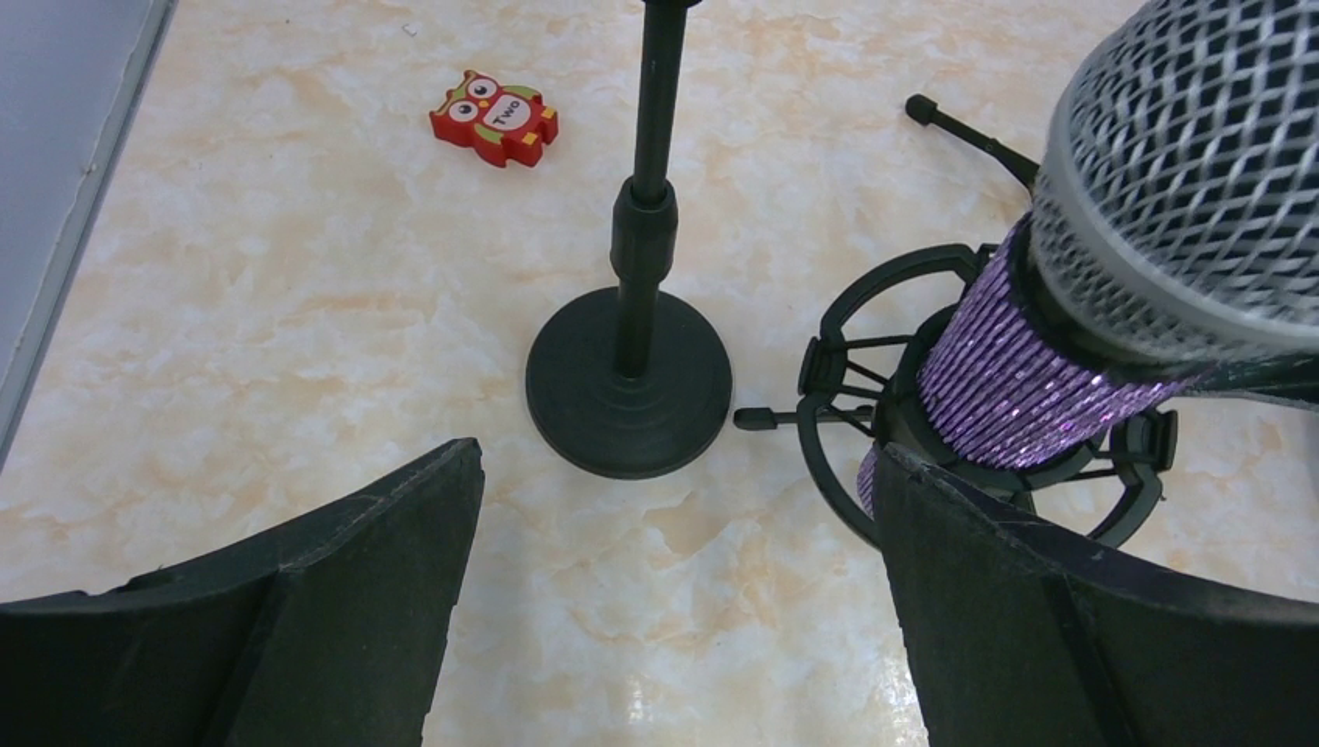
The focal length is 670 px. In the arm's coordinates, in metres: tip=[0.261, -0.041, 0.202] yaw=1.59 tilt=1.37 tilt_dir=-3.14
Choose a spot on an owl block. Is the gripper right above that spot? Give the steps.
Owl block: at (492, 117)
Spot straight below the gripper: (636, 607)
Error right in the picture ≈ -0.100 m
Error up in the picture ≈ 0.287 m
Picture right, in the arm's axes = (cos(yaw), sin(yaw)) = (cos(1.59), sin(1.59)) = (-0.019, 1.000)
Picture up, in the arm's axes = (-sin(yaw), cos(yaw)) = (-1.000, -0.019)
Move = error right × picture right + error up × picture up = -0.100 × (-0.019, 1.000) + 0.287 × (-1.000, -0.019) = (-0.285, -0.105) m
New position = tip + move = (0.261, -0.041) + (-0.285, -0.105) = (-0.024, -0.146) m
Distance to move = √((-0.285)² + (-0.105)²) = 0.304 m
Lined up (within 0.02 m)? 0.304 ≥ 0.02, so no
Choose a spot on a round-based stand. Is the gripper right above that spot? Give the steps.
Round-based stand: at (629, 427)
Spot straight below the gripper: (636, 607)
Error right in the picture ≈ -0.006 m
Error up in the picture ≈ 0.084 m
Picture right, in the arm's axes = (cos(yaw), sin(yaw)) = (cos(1.59), sin(1.59)) = (-0.019, 1.000)
Picture up, in the arm's axes = (-sin(yaw), cos(yaw)) = (-1.000, -0.019)
Move = error right × picture right + error up × picture up = -0.006 × (-0.019, 1.000) + 0.084 × (-1.000, -0.019) = (-0.084, -0.008) m
New position = tip + move = (0.261, -0.041) + (-0.084, -0.008) = (0.177, -0.049) m
Distance to move = √((-0.084)² + (-0.008)²) = 0.084 m
Lined up (within 0.02 m)? 0.084 ≥ 0.02, so no
